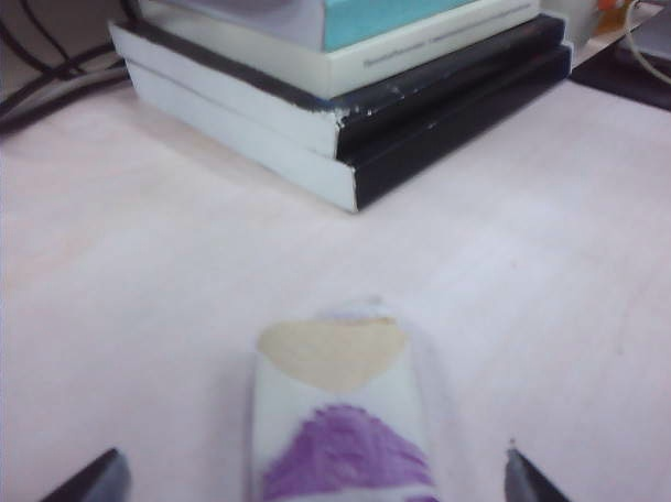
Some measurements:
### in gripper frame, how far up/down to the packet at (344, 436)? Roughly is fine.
The gripper should go 3 cm down.

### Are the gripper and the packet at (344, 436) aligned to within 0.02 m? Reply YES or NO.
NO

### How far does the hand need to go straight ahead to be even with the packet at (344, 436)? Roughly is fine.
4 cm in the pointing direction.

